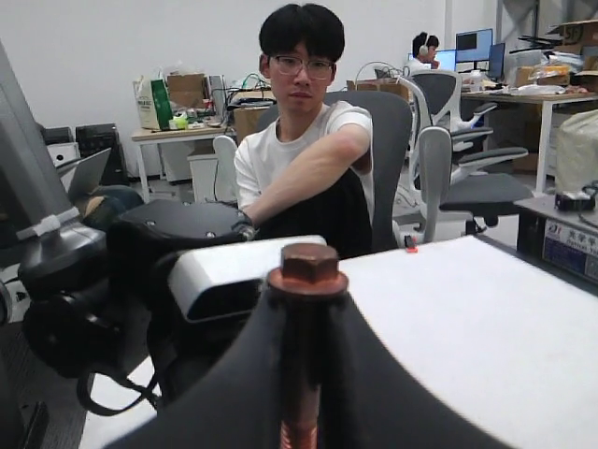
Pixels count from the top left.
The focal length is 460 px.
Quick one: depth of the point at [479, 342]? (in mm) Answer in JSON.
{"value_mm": 501}
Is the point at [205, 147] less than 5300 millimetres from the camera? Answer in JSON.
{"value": true}
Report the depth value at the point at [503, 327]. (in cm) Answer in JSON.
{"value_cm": 53}
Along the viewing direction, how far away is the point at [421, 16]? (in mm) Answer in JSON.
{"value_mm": 3810}
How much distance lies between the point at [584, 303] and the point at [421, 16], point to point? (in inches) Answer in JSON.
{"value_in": 146}
